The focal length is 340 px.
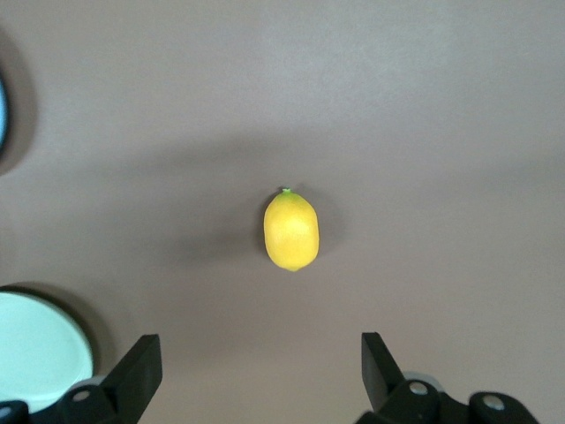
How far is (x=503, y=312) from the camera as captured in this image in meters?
0.45

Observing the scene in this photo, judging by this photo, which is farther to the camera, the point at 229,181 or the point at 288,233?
the point at 229,181

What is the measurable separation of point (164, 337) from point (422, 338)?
348 millimetres

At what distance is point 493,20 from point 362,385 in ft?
1.55

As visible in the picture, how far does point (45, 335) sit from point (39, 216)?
163mm

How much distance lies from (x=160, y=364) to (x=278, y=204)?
0.768ft

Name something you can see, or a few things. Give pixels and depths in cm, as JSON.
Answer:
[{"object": "yellow lemon", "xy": [291, 231], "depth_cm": 35.3}, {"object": "pale green plate", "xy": [35, 349], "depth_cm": 45.4}]

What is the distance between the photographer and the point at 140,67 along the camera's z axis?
360 millimetres

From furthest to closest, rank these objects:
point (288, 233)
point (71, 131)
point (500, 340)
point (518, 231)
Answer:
point (500, 340), point (518, 231), point (71, 131), point (288, 233)

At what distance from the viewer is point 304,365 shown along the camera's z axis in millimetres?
471

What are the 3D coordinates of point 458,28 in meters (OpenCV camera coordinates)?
(0.180, -0.191, 0.349)

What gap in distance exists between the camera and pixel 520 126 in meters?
0.38

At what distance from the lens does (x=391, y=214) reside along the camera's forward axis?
0.41 m

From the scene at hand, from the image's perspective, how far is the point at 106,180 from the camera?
395 mm

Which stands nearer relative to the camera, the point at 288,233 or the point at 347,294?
the point at 288,233

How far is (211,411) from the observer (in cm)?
49.5

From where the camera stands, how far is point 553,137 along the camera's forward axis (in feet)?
1.25

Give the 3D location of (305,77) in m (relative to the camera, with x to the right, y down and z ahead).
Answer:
(0.022, -0.145, 0.363)
